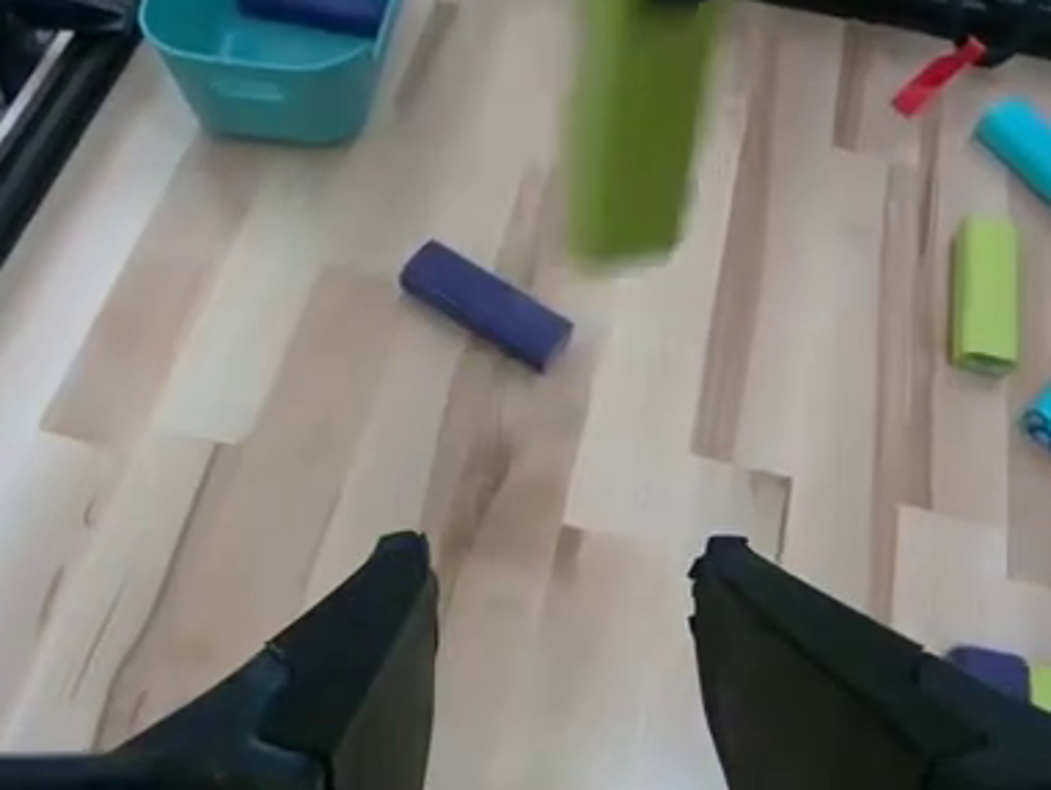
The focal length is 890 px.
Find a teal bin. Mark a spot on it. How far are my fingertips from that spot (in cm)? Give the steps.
Where the fingertips would meet: at (569, 575), depth ≈ 11.0 cm
Teal bin: at (279, 34), depth ≈ 46.6 cm
Ahead = object depth - fingertip depth = 46.6 - 11.0 = 35.6 cm
Right of the fingertips ≈ -11.9 cm
Down from the fingertips ≈ -22.1 cm
Straight-line distance = √(ahead² + right² + down²) = √(35.6² + (-11.9)² + (-22.1)²) = 43.6 cm
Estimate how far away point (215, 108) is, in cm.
41.6
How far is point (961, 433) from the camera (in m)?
0.377
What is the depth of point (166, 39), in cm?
40.8
